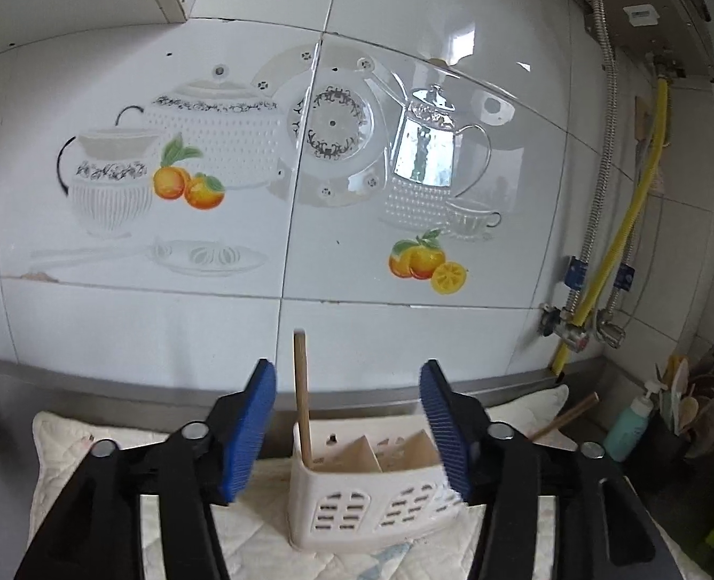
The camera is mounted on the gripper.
Okay, how far behind point column 139, row 248 does point column 558, row 243 sit? Roughly is fine.
Estimated 6 inches.
Okay, how far behind point column 582, row 229 does point column 582, row 414 sit? Roughly is fine.
Estimated 5 inches.
Okay, how far behind point column 81, row 320 does point column 335, row 399 sit? Roughly is fine.
Estimated 4 inches.
Please tell me the depth of point column 327, row 295 as seen from the camera. Roughly is fine.
The depth is 12 inches.
